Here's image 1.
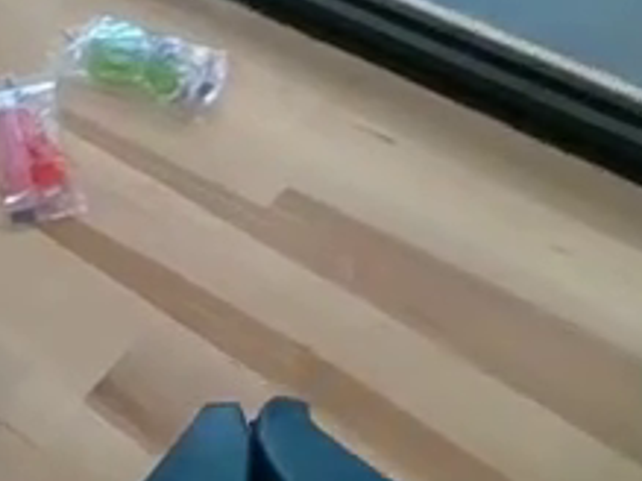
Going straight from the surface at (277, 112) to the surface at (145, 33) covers 74 mm.
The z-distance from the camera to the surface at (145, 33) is 413 mm.
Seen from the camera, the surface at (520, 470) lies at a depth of 306 mm.
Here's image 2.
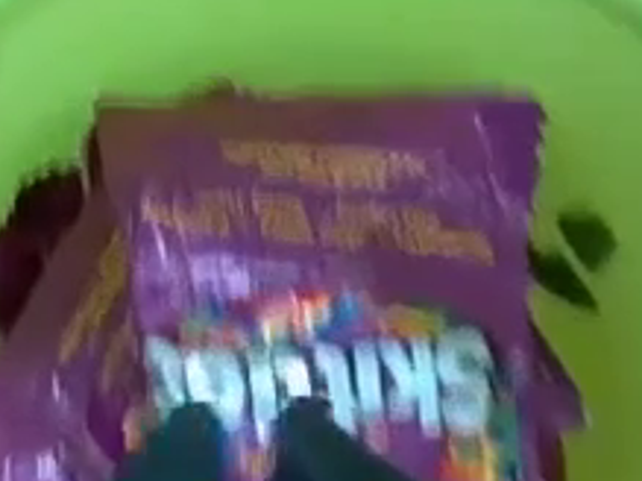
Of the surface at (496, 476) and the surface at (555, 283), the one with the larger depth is the surface at (555, 283).
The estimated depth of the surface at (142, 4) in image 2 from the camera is 128 mm.
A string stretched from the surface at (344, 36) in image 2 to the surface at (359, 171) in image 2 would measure 23 mm.
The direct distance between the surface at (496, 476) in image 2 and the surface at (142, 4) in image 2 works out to 91 mm.
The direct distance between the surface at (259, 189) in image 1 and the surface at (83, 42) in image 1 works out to 111 mm.
